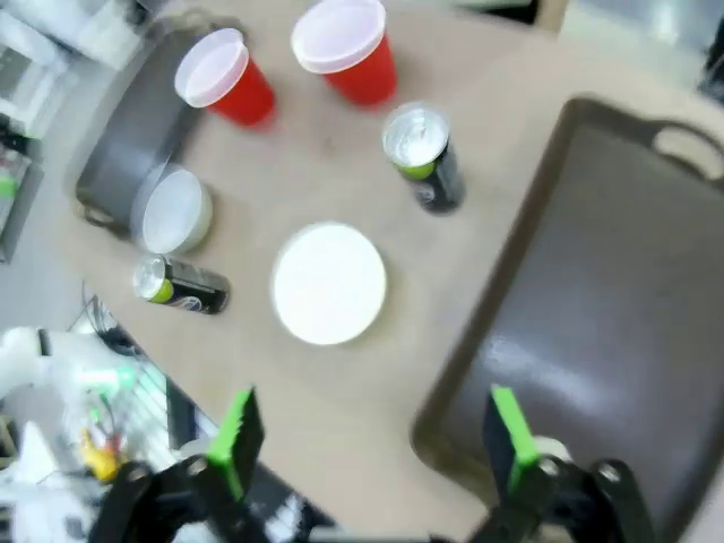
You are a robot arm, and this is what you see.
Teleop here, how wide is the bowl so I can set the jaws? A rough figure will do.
Roughly 12cm.

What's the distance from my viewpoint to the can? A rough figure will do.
Roughly 29cm.

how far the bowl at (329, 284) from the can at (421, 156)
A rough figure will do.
Roughly 16cm.

